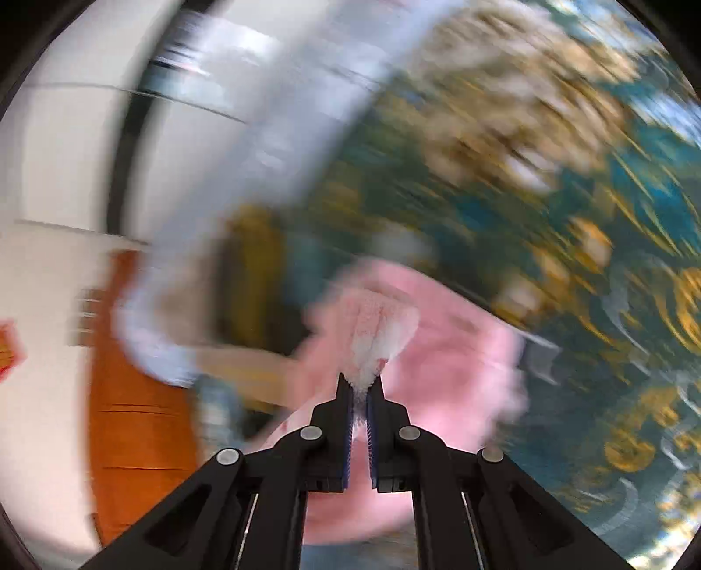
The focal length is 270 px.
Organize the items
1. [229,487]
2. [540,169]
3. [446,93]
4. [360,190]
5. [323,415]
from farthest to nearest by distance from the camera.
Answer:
[360,190]
[446,93]
[540,169]
[323,415]
[229,487]

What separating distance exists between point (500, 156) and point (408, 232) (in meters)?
0.121

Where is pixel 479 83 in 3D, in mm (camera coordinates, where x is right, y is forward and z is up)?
(139, 203, 240)

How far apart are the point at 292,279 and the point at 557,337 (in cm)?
36.2

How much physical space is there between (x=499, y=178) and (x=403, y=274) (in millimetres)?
123

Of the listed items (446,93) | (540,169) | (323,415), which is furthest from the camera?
(446,93)

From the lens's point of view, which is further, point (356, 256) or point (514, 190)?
point (356, 256)

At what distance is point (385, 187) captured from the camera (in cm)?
29.7

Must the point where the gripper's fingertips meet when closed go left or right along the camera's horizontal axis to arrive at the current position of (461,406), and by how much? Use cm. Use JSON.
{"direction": "right", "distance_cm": 7.5}

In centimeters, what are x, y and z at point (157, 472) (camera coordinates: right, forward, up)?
(-83.3, 72.1, -73.3)

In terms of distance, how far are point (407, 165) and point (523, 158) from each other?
0.136 meters

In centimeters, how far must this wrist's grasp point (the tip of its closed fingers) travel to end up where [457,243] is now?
15.5

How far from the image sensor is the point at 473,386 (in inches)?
6.87

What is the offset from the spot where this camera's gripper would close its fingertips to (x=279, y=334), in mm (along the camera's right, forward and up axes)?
(-121, 281, -20)

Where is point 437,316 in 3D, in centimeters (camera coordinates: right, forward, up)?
(6.2, 19.5, -1.4)

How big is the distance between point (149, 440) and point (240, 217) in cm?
108.0

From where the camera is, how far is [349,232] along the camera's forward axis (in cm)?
33.6

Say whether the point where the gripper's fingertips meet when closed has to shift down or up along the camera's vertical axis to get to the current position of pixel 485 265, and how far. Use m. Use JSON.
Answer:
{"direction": "up", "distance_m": 0.063}

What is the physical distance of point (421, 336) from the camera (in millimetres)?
198

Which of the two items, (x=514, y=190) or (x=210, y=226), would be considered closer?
(x=514, y=190)

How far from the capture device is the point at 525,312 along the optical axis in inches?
6.75

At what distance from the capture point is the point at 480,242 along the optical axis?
206 mm

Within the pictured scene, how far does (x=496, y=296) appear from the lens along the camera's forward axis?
19.1 centimetres

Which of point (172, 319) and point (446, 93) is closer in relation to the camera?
point (446, 93)

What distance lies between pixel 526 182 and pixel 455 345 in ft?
0.480

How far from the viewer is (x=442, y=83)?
0.240 m

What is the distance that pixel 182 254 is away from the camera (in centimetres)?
39.8
